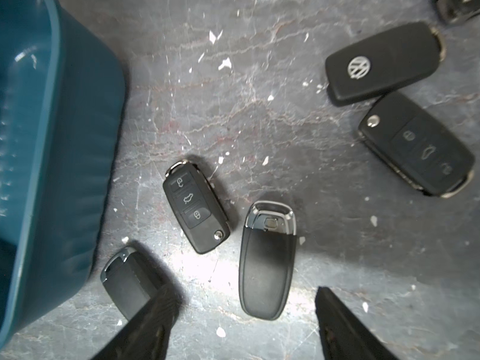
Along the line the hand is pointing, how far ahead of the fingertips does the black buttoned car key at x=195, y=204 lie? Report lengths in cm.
about 7 cm
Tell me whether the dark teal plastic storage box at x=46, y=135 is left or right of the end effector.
left
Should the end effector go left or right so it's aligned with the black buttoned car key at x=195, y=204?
left
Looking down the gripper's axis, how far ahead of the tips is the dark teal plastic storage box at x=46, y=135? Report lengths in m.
about 0.05 m
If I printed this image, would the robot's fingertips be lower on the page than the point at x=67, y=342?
no
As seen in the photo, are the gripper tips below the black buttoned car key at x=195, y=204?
yes
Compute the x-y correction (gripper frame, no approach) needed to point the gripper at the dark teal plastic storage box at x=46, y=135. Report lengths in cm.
left 12 cm, up 6 cm
